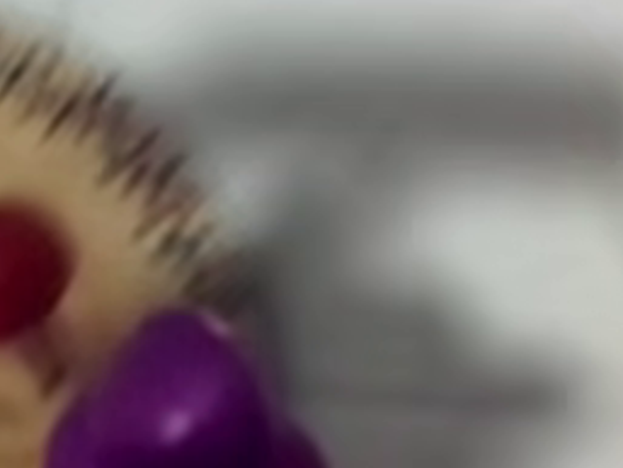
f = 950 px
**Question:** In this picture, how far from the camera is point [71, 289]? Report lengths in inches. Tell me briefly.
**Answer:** I'd estimate 12.5 inches.

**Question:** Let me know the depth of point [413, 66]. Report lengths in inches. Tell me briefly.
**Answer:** About 12.4 inches from the camera.

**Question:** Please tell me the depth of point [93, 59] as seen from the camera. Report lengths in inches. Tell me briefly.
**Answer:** Estimated at 12.9 inches.

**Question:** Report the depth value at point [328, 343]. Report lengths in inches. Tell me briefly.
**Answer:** The camera is 12.4 inches from point [328, 343].

